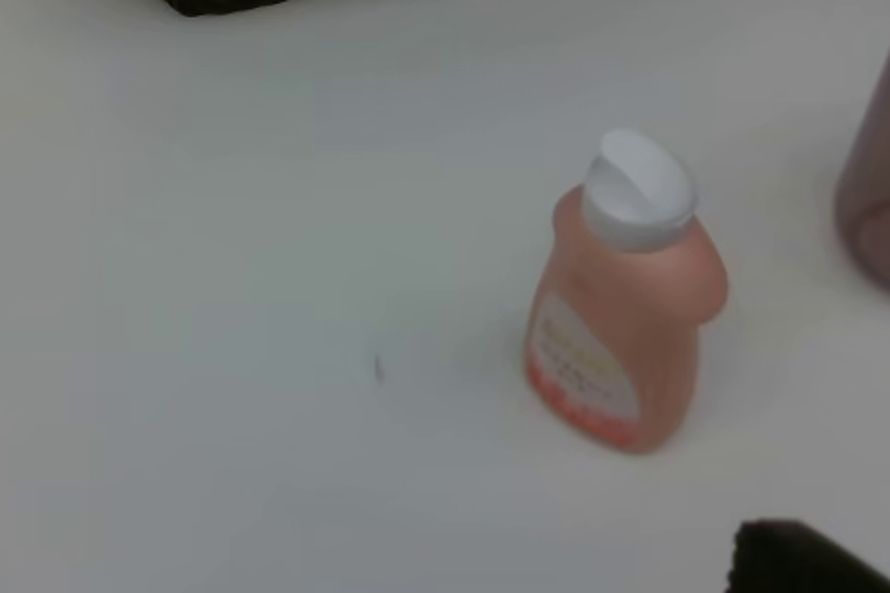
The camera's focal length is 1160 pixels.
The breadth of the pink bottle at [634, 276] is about 48 mm.
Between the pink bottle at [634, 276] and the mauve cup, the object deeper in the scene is the mauve cup.
